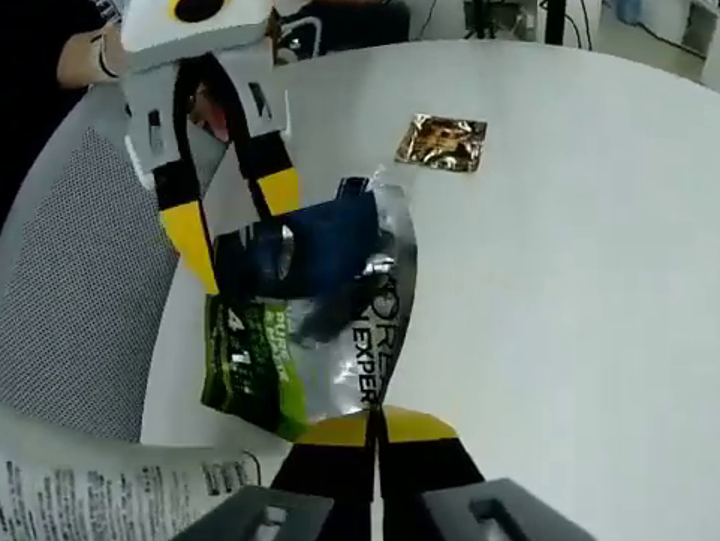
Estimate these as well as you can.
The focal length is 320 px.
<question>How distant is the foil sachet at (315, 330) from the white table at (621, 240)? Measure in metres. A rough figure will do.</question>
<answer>0.20</answer>
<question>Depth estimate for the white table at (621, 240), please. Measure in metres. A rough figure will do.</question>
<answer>0.16</answer>
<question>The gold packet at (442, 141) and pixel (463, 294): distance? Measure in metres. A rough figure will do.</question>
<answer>0.13</answer>
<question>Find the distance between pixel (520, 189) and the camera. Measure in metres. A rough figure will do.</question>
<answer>0.19</answer>
